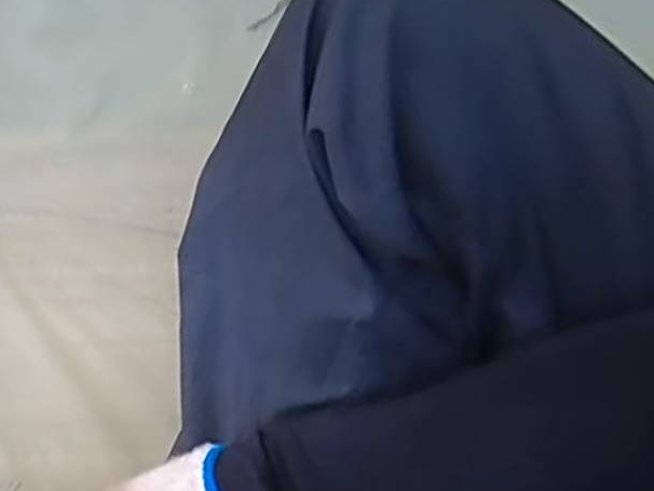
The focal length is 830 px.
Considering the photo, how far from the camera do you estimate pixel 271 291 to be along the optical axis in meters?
0.434

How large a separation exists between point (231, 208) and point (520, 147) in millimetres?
150

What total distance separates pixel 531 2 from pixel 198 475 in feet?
0.939

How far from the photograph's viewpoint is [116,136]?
64.5 centimetres

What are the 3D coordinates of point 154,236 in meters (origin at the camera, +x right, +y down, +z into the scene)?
(-0.131, -0.006, 0.617)

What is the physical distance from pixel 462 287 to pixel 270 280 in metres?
0.095

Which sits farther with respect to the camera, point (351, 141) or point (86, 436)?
point (86, 436)

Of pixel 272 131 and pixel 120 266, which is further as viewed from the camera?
pixel 120 266

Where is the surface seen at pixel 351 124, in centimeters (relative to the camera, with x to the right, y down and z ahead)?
(1.0, -5.5, 37.9)

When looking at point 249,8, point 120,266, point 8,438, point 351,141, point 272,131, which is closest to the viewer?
point 351,141

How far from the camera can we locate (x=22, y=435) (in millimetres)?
551

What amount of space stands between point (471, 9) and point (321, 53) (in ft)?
0.261

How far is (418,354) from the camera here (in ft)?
1.362

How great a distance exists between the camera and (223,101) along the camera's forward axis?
0.666m

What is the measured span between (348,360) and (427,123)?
0.122 meters

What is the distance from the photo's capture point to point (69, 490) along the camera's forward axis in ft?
1.779

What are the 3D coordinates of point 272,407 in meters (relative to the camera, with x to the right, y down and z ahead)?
(-0.030, 0.086, 0.443)

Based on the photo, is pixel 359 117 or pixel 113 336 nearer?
pixel 359 117

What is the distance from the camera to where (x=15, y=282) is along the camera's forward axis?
59.5 cm

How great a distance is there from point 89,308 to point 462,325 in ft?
0.957

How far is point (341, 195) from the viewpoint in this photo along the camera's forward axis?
15.03 inches

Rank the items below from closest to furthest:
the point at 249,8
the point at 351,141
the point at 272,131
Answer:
the point at 351,141, the point at 272,131, the point at 249,8

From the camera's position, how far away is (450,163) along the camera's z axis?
0.402 meters
